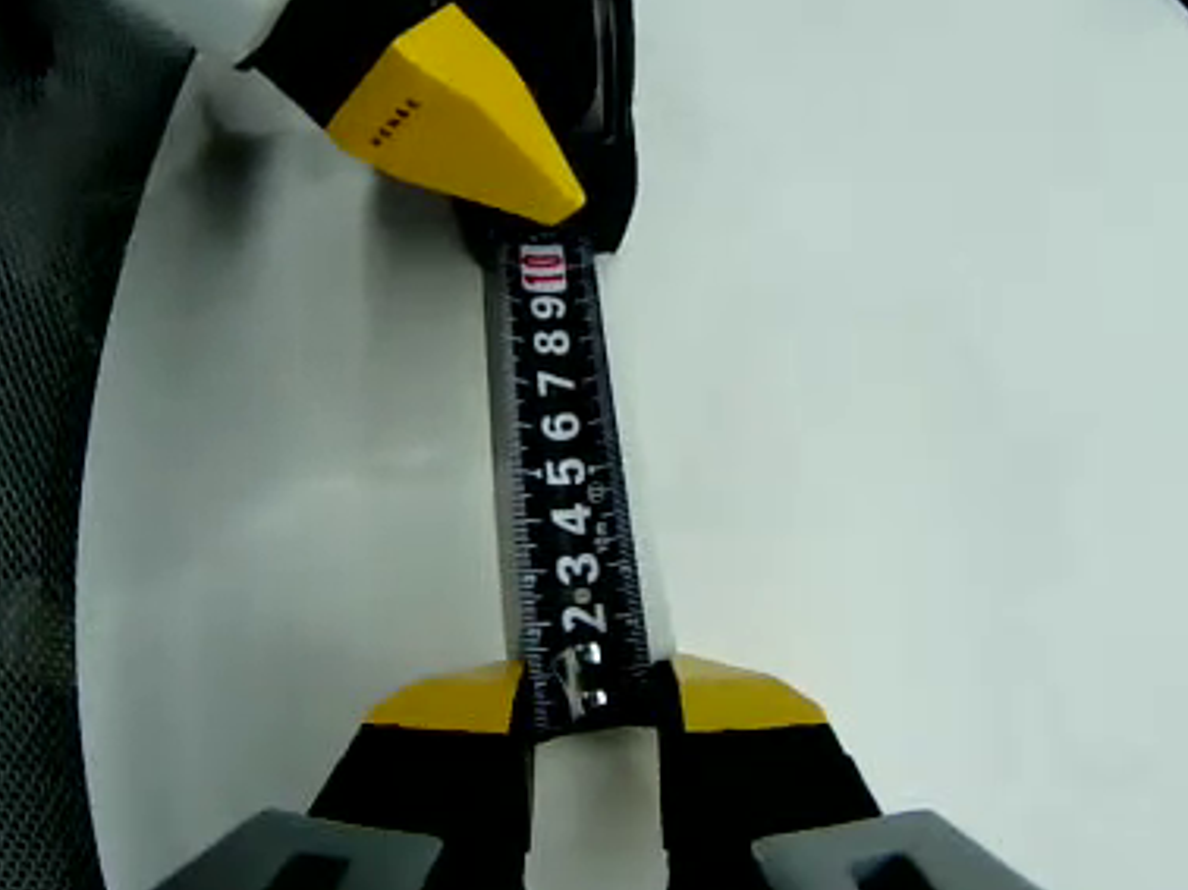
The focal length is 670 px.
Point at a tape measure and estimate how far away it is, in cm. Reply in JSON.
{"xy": [561, 473], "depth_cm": 13.3}
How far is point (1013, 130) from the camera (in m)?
0.190
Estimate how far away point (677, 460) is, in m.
0.145
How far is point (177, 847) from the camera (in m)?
0.103
